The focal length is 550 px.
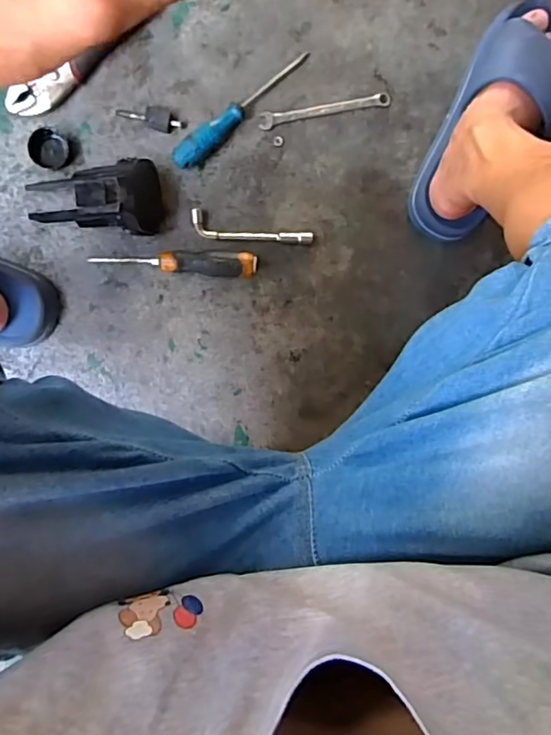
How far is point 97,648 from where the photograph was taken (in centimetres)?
27.8

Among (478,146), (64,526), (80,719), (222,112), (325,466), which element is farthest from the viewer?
(222,112)

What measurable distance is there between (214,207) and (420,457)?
423 mm

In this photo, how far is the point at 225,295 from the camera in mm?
660

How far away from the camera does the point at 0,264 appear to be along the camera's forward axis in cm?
61.4

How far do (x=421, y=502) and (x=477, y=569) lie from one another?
0.05 metres

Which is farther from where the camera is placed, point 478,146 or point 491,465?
point 478,146

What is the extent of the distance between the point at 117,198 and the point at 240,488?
36.9cm

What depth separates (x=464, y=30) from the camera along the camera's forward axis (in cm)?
64.4

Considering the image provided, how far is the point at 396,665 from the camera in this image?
0.902 feet

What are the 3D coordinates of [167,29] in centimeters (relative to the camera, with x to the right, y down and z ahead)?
(-12.3, -38.5, 62.1)

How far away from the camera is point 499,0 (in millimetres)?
639

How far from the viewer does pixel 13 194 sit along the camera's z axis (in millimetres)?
634

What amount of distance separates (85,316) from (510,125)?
1.660 ft

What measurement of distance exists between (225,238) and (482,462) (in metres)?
0.42

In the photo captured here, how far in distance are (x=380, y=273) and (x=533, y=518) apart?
0.41 m

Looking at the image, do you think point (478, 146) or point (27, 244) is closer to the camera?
point (478, 146)

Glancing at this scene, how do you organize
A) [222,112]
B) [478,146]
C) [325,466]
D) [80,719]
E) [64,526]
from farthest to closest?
[222,112] → [478,146] → [325,466] → [64,526] → [80,719]

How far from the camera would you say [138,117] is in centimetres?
63.1

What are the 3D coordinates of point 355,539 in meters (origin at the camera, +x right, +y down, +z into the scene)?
(0.053, 0.115, 0.364)

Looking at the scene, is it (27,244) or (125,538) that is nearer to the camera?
(125,538)

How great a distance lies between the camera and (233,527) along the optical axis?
0.36 meters

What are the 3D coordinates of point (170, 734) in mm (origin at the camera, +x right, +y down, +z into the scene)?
(-48, 167, 248)
